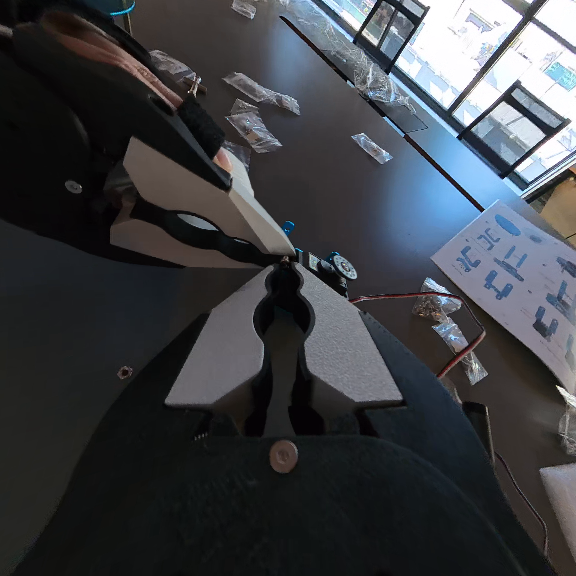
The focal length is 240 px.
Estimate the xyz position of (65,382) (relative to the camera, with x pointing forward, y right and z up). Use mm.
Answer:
(132, -122, -52)

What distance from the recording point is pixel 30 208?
0.106 metres

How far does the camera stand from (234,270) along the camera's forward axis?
0.198 metres

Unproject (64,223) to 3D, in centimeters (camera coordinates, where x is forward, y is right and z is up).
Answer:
(11.5, -10.7, 3.1)

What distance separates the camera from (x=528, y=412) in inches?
9.04

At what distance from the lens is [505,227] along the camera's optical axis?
0.389m

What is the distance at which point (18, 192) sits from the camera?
100 millimetres

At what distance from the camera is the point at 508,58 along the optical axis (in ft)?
7.453

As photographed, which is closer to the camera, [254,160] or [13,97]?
[13,97]

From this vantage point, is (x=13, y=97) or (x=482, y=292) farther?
(x=482, y=292)

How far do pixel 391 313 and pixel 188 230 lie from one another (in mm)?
191

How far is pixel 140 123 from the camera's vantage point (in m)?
0.089

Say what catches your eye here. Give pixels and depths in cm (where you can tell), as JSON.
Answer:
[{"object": "round black horn", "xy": [343, 266], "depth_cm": 15.9}, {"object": "loose nut", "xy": [124, 371], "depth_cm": 14.4}, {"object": "small metal screw", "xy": [284, 259]}, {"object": "dark table", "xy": [358, 149], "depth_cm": 35.4}]

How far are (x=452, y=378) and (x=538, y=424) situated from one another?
98mm

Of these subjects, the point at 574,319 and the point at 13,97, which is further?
the point at 574,319

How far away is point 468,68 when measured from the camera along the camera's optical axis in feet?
8.166

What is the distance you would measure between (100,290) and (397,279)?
0.258m

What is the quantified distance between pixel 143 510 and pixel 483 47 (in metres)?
3.841
